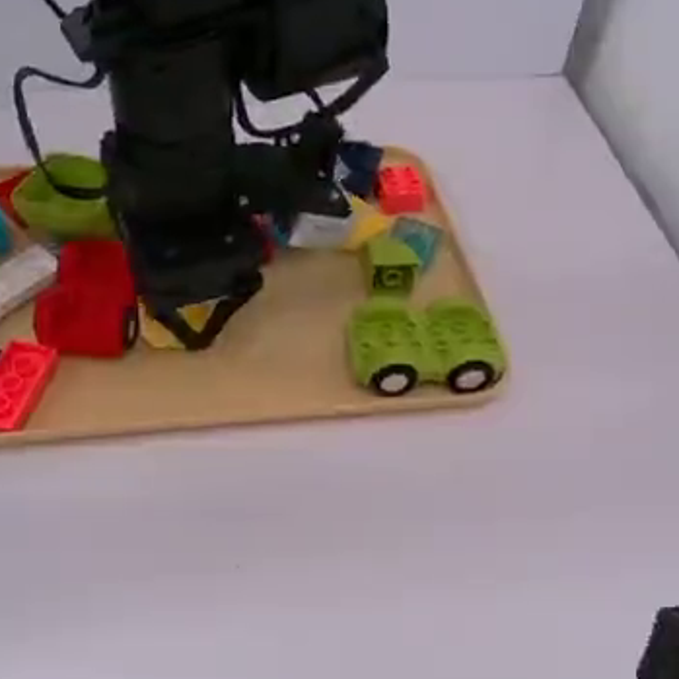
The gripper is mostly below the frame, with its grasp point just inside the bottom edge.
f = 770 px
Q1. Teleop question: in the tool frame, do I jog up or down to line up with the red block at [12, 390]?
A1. Down.

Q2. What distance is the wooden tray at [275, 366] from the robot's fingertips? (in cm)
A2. 39.8 cm.

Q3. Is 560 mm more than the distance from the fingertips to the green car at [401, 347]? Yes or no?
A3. Yes.

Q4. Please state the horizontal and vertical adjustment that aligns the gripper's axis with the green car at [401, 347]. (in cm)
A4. Right by 7.2 cm, down by 11.7 cm.

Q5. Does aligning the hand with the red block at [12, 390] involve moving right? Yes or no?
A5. No.

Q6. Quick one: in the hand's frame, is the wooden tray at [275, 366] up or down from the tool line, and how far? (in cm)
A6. Down by 13.7 cm.

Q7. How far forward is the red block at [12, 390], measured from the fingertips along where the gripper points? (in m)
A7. 0.334 m.

